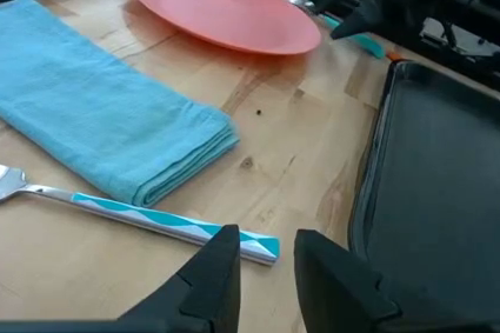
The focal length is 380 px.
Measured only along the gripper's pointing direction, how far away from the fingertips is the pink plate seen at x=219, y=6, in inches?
12.9
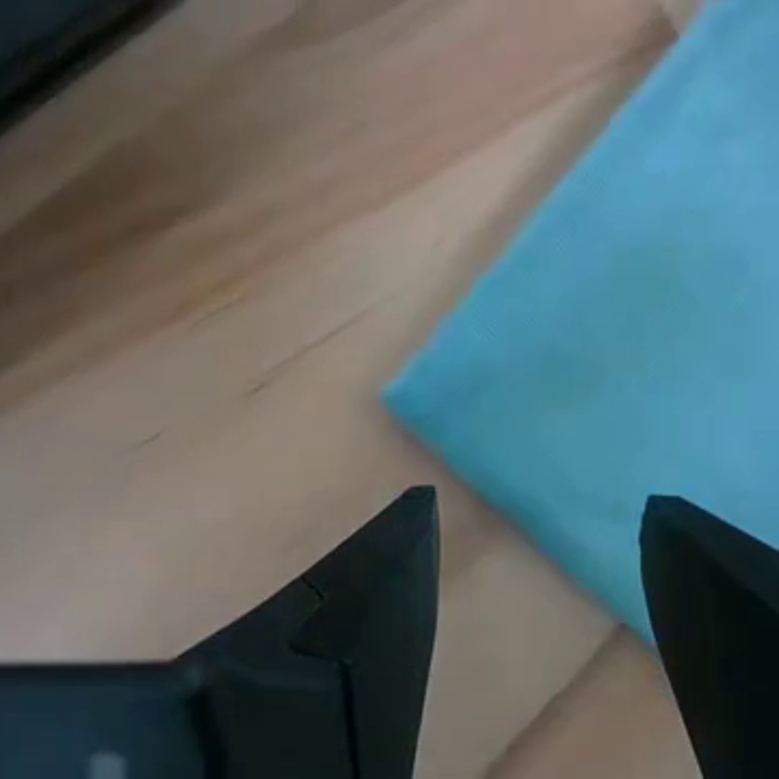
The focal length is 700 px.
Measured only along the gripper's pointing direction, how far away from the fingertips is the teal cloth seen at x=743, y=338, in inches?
1.4
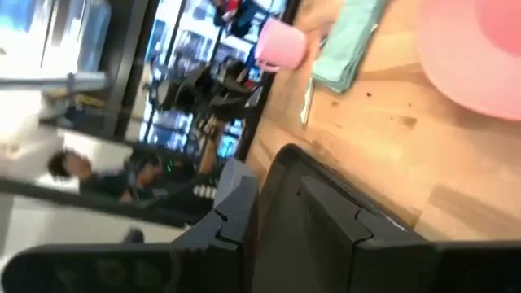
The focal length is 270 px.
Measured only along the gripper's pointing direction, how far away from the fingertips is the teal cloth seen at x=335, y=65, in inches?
11.9
